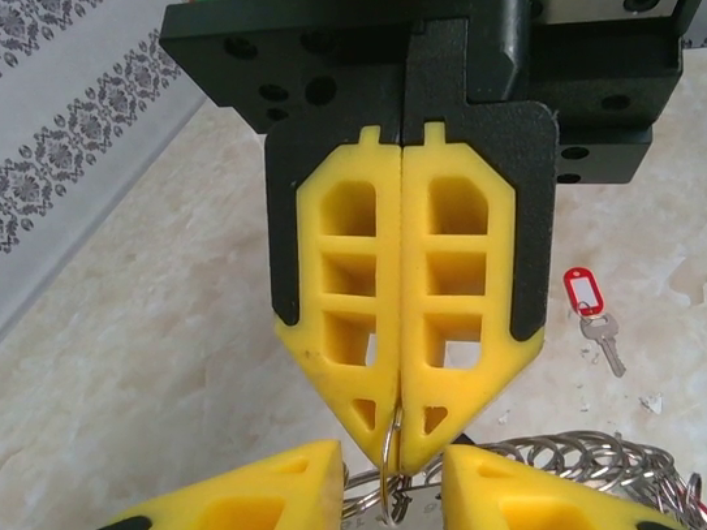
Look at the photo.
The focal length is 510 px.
For horizontal centring in the image, the silver key at pixel 602,328 has to move to the left.
Seen from the camera, the offset of the red tag at pixel 578,280 from the silver key at pixel 602,328 is 6 mm left, 36 mm up and 32 mm forward.
